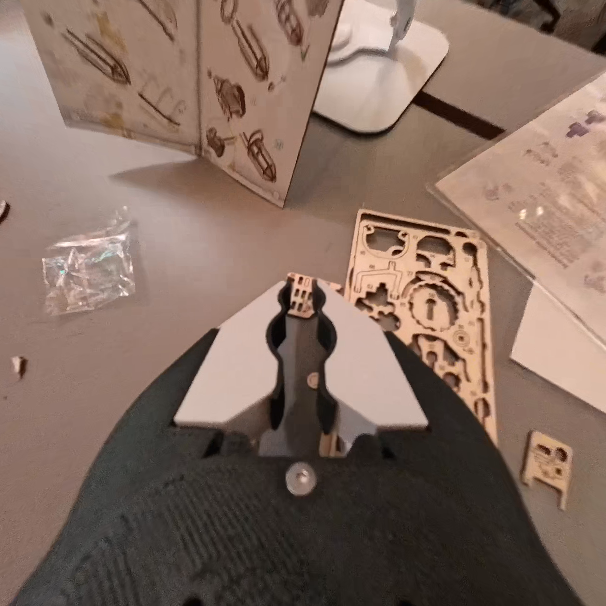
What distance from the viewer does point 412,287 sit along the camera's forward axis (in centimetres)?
17.0

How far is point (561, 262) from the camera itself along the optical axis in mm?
182

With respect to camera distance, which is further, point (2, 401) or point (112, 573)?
point (2, 401)

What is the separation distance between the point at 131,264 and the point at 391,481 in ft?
0.632

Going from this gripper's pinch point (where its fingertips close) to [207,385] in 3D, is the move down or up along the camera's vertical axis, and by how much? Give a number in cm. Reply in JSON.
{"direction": "down", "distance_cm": 3.8}

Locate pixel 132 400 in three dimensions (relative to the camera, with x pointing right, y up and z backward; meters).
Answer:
(-0.099, -0.056, -0.148)

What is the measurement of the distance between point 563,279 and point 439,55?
23.7 centimetres

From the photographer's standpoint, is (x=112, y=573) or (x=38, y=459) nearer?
(x=112, y=573)

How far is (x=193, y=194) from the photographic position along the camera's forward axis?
193mm

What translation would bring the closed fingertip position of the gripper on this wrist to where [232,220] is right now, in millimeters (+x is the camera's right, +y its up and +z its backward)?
(-52, 47, -34)

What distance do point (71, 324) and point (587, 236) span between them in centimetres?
36.4

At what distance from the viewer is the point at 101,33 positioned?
0.147 meters

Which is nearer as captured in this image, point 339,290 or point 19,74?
point 339,290

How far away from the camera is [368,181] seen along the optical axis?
0.201 m

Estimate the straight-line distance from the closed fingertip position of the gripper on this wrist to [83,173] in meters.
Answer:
0.194

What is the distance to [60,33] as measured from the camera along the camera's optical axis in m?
0.145

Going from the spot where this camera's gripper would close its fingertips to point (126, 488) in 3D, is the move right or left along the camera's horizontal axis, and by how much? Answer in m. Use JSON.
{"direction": "left", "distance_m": 0.036}

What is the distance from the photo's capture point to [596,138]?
0.723 ft

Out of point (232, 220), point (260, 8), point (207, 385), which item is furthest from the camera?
point (232, 220)

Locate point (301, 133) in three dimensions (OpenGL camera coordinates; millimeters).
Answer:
(-1, 103, -154)

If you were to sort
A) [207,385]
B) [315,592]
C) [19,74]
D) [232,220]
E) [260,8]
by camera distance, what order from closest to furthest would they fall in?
[315,592] → [207,385] → [260,8] → [232,220] → [19,74]

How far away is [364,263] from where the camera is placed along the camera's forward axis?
174 mm

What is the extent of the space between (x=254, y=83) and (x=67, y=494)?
25.1 cm

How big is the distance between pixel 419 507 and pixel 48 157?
0.308 meters

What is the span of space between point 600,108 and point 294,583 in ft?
1.313

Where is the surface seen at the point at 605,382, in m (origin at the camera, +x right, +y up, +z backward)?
(0.186, -0.049, -0.156)

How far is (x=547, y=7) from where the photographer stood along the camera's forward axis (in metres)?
1.373
